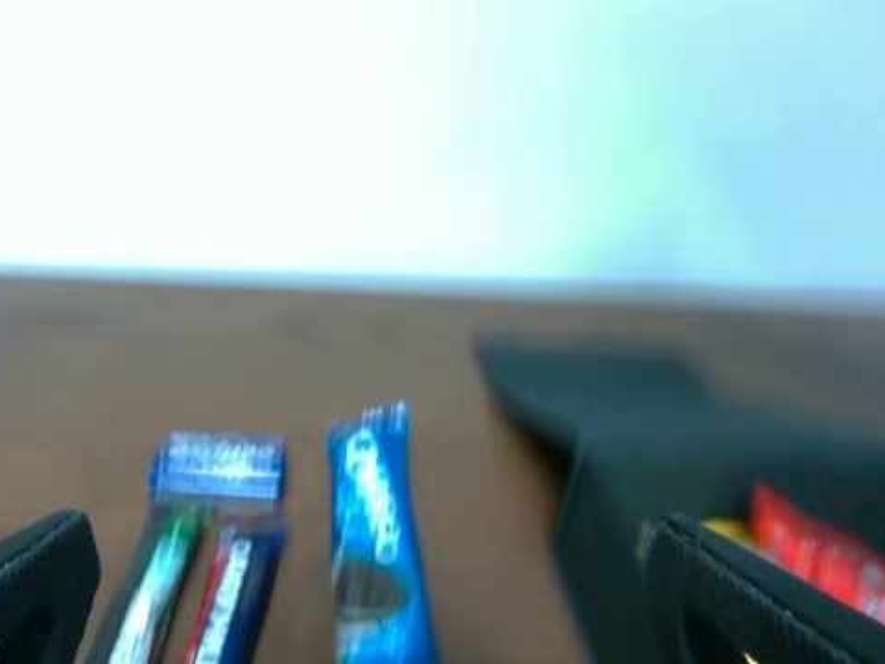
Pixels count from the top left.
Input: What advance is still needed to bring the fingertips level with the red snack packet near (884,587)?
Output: Roughly 4.4 inches ahead of the tips.
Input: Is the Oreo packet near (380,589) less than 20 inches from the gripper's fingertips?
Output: yes
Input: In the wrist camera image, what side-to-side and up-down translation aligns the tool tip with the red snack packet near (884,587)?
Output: Roughly 8.8 inches to the right and 5.4 inches down.
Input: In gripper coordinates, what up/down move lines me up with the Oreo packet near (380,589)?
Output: For the arm to point straight at the Oreo packet near (380,589), its up/down shift in the gripper's frame is 5.7 inches down.
